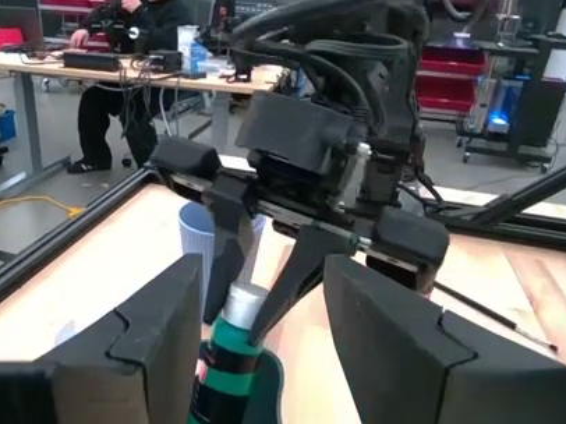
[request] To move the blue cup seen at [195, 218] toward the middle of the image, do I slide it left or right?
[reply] right
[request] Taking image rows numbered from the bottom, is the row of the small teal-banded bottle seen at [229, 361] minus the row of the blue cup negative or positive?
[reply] negative
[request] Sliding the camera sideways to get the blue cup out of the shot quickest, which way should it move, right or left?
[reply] right
